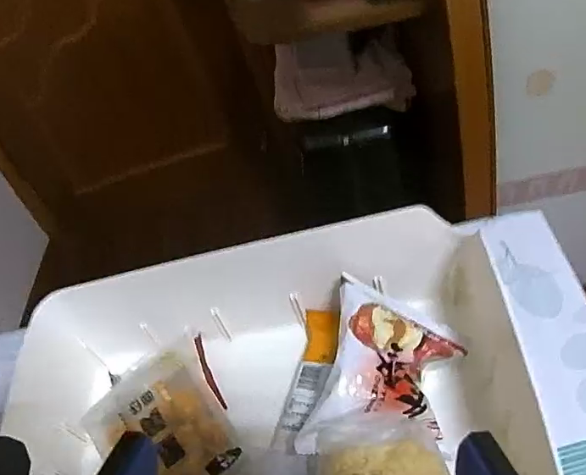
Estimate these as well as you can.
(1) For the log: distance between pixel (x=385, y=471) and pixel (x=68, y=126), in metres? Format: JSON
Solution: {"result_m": 1.470}
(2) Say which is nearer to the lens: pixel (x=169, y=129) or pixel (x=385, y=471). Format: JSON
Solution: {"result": "pixel (x=385, y=471)"}
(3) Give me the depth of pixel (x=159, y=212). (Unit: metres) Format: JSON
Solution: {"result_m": 1.672}
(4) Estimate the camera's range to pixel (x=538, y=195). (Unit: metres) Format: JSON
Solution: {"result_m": 0.882}
